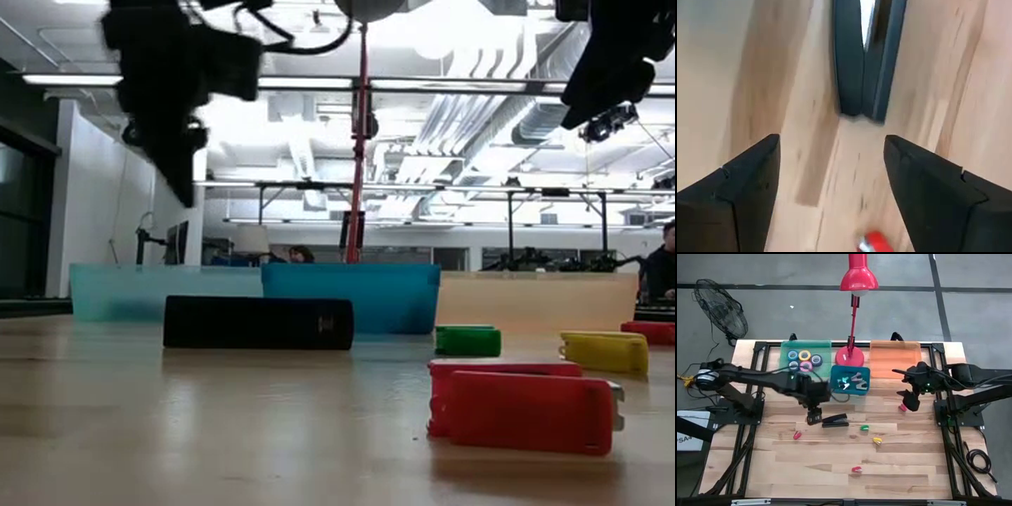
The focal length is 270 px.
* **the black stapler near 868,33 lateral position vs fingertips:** 0.032 m right.
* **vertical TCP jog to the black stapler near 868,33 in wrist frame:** 0.039 m up.
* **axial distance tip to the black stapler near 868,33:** 0.100 m.
